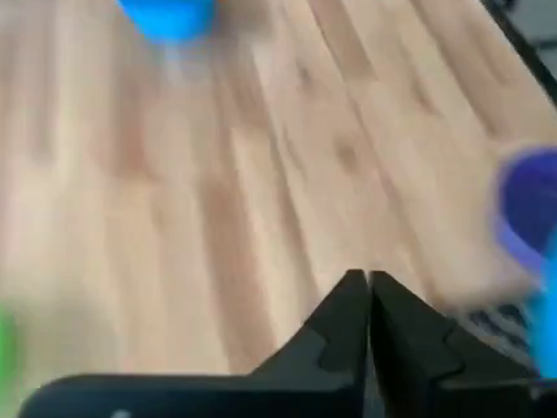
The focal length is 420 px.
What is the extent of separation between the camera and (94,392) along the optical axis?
3.6 cm

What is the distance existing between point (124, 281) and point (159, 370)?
0.279ft

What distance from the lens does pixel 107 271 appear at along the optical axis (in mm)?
387

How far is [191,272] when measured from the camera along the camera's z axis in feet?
1.244

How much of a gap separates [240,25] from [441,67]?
256 millimetres

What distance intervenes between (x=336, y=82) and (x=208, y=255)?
0.247 metres

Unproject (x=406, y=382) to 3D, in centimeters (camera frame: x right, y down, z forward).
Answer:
(2.2, 3.0, 7.0)

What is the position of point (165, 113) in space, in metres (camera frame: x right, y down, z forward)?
(-0.120, -0.102, 0.478)

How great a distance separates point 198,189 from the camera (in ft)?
1.390

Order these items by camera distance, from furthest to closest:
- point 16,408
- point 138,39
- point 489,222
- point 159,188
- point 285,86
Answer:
point 138,39 > point 285,86 > point 159,188 > point 489,222 > point 16,408

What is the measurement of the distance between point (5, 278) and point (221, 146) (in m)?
0.222

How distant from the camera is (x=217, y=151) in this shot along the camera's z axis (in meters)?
0.446

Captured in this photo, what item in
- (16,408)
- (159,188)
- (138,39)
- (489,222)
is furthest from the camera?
(138,39)

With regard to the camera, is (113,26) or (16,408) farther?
(113,26)

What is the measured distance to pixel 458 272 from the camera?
0.355m

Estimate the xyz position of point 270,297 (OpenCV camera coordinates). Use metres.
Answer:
(-0.006, 0.075, 0.361)

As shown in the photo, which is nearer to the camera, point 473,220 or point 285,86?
point 473,220

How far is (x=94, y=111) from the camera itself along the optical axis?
0.487 meters

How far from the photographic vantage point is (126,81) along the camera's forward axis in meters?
0.507

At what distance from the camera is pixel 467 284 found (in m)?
0.350

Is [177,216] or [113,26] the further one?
[113,26]

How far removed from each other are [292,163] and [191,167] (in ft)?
0.328

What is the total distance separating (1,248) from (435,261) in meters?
0.388
